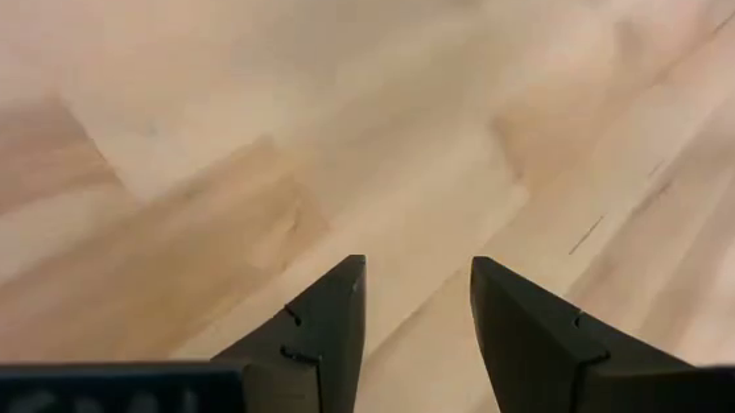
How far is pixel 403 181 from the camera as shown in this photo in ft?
0.589

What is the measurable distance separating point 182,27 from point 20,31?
1.84 inches

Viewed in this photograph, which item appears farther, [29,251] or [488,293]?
[29,251]

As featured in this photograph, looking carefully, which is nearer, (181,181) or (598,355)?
(598,355)

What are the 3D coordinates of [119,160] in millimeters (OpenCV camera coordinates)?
(-80, -15, 139)

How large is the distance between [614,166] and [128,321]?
0.244 metres

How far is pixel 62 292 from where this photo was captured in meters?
0.128

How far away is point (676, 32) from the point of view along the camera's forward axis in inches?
11.29

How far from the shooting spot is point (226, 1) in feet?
0.531

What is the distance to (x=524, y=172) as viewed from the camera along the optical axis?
208 millimetres

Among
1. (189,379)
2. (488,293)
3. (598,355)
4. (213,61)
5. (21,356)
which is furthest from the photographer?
(213,61)

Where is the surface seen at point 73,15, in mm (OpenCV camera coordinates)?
(-96, -62, 140)

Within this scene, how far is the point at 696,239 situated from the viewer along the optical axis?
25.6 cm

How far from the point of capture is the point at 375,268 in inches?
6.63

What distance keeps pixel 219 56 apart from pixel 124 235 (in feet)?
0.234

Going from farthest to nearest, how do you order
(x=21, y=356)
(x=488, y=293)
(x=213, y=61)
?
1. (x=213, y=61)
2. (x=21, y=356)
3. (x=488, y=293)

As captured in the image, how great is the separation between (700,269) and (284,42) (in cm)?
27.2

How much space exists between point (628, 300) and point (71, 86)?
10.42 inches

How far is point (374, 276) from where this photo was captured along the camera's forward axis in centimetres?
16.7

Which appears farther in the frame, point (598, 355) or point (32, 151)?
point (32, 151)

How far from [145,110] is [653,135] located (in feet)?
0.905

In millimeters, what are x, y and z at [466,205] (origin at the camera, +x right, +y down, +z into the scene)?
(45, -1, 191)

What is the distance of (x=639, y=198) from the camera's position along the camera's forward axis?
0.241 metres
